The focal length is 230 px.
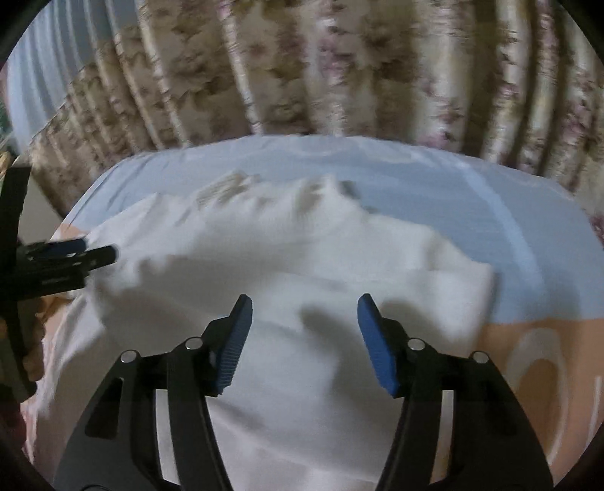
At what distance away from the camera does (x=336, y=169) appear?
0.814ft

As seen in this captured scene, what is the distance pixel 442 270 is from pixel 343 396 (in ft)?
0.340

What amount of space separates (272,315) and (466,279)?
0.133 m

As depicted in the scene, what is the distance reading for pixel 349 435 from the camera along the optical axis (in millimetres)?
89

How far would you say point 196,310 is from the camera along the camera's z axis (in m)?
0.156

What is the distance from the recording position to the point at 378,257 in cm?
16.0

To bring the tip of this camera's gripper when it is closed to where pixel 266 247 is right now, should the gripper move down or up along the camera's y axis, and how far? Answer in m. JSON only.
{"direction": "up", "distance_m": 0.032}

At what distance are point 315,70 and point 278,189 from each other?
365 millimetres

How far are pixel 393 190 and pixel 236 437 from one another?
0.239m

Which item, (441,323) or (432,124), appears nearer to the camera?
(441,323)

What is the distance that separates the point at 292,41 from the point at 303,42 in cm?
2.4

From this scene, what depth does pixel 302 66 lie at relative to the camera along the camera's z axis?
1.382 ft

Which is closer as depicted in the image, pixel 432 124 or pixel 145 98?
pixel 432 124

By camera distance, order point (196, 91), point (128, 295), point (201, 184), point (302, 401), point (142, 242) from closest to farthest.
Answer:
point (302, 401) → point (128, 295) → point (142, 242) → point (201, 184) → point (196, 91)

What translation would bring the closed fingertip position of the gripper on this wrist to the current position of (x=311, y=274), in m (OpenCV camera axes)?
(0.005, -0.013, 0.033)

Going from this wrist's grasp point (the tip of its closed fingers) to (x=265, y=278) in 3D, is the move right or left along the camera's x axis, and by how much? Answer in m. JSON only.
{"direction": "left", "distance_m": 0.027}

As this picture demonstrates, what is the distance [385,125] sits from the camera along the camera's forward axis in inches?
17.72

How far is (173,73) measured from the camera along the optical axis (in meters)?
0.387

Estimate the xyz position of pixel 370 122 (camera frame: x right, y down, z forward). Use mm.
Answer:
(139, -241, 415)

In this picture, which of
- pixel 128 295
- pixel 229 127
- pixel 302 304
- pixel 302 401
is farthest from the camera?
pixel 229 127

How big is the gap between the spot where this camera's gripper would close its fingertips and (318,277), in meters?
0.035

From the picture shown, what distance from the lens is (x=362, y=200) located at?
0.210 metres

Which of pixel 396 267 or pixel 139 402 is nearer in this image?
pixel 139 402

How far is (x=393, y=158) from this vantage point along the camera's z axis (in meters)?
0.249

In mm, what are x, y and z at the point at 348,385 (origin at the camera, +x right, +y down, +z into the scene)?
(25, 79, 109)

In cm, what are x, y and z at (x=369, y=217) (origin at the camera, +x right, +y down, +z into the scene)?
(5.5, -1.9, 18.4)

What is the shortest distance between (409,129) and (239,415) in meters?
0.555
